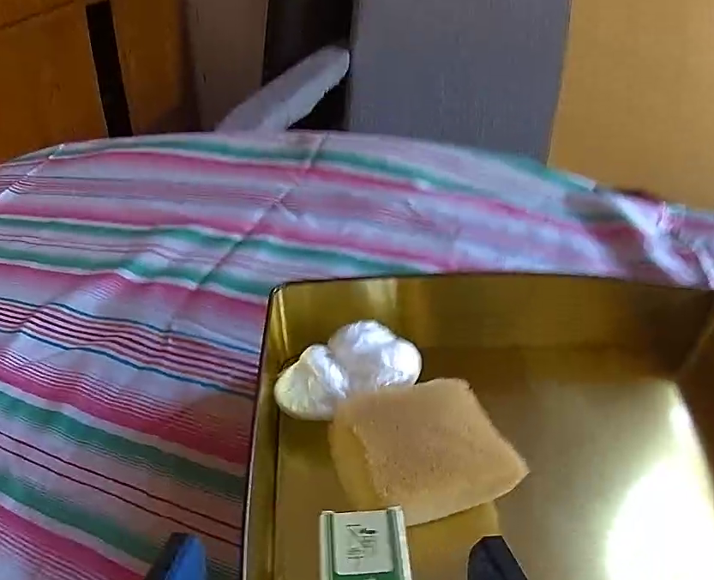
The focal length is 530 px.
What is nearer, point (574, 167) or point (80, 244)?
point (80, 244)

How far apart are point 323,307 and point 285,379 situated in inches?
1.90

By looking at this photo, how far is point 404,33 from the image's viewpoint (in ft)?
2.90

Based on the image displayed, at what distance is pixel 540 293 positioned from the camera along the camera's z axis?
0.905 ft

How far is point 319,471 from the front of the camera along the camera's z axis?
0.754 ft

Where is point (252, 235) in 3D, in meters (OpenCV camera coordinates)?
(-0.077, -0.042, 0.390)

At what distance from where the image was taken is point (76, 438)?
244mm

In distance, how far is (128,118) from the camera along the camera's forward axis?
1.03 metres

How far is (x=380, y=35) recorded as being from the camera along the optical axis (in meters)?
0.90

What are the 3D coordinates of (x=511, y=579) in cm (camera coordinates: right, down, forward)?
(3.0, 5.3, 8.6)

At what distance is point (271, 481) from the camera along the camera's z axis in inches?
8.24

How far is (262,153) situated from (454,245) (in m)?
0.21

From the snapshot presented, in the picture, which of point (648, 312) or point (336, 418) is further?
point (648, 312)

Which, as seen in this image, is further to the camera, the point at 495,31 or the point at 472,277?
the point at 495,31

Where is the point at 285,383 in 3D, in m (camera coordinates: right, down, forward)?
(-0.033, 0.042, 0.234)

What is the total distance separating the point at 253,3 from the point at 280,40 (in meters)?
0.28

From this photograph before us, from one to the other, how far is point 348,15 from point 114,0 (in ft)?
1.56

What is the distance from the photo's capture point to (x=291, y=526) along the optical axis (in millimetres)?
208

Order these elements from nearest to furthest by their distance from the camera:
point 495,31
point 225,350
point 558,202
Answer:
point 225,350 → point 558,202 → point 495,31

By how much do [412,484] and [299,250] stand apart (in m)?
0.22

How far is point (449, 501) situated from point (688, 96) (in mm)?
914

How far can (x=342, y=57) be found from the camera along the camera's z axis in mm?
910

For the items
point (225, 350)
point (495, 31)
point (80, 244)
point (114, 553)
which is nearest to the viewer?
point (114, 553)
